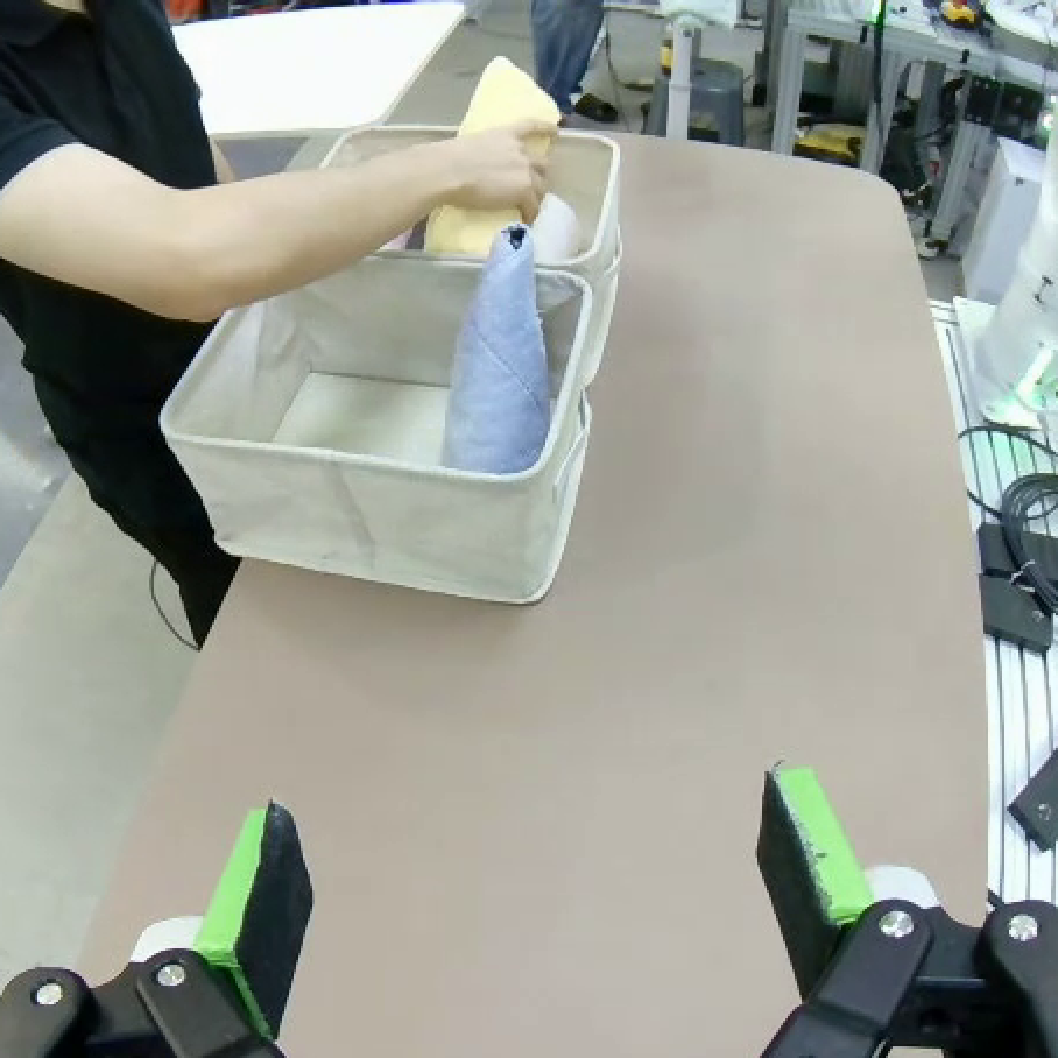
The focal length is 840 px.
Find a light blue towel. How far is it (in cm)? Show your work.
Pixel: (499, 378)
Endpoints: (457, 344), (547, 354)
Span in pixels = sqrt((547 - 457)^2 + (354 - 344)^2) = 91 px
Physical span: about 6.6 cm
Distance = focal length * physical span / span in pixels = 840 * 6.6 / 91 = 60.9 cm
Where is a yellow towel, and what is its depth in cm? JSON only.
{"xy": [504, 99], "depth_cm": 66.0}
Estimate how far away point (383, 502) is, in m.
0.564
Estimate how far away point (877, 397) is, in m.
0.712
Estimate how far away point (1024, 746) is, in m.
0.659
